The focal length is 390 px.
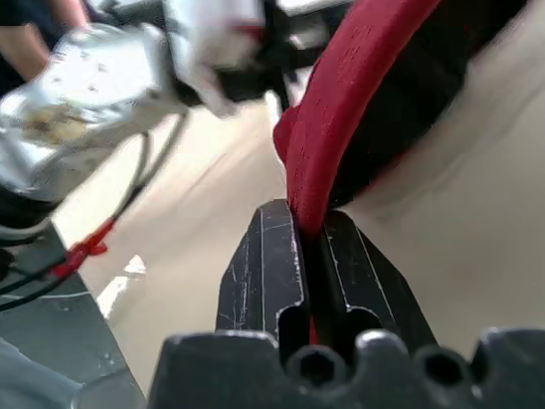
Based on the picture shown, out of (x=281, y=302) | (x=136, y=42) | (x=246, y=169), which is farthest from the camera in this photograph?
(x=246, y=169)

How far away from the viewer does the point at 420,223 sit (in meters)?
0.20

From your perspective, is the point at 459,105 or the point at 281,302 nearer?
the point at 281,302

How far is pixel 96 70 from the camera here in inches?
8.23

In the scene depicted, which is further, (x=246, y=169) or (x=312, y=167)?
(x=246, y=169)

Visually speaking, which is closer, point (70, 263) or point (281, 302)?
point (281, 302)

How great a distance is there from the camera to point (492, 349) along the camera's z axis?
5.7cm

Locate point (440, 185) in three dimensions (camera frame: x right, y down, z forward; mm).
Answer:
(87, -10, 205)

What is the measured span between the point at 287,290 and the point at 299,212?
20 millimetres

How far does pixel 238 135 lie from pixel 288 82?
12.4 centimetres

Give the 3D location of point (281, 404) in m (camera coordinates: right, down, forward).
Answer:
(0.001, 0.025, 0.049)

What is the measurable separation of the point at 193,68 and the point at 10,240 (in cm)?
19.6

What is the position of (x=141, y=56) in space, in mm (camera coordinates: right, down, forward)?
(-68, -77, 201)

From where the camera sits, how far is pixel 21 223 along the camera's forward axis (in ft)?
0.87

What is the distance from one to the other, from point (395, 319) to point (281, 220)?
0.03 meters

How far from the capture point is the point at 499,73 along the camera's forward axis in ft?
0.73

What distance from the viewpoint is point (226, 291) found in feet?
0.23

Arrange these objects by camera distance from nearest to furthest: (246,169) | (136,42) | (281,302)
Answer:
(281,302) → (136,42) → (246,169)

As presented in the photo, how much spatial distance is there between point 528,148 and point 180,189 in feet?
0.80

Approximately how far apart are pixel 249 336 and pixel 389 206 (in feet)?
0.55

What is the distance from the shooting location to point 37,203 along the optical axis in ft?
0.84

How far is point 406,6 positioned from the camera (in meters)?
0.06

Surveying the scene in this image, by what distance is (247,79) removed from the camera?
0.21 m
